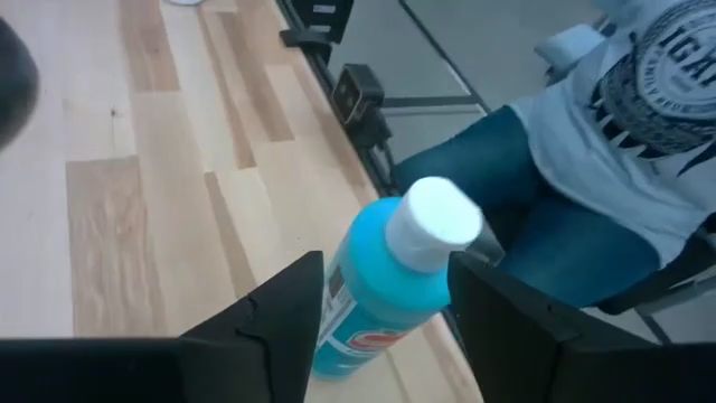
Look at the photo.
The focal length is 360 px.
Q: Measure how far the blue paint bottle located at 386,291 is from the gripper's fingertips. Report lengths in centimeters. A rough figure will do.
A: Distance is 2 centimeters.
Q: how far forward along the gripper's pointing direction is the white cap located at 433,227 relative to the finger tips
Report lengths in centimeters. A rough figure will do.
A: About 1 centimeter.
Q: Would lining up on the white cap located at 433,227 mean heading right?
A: Yes
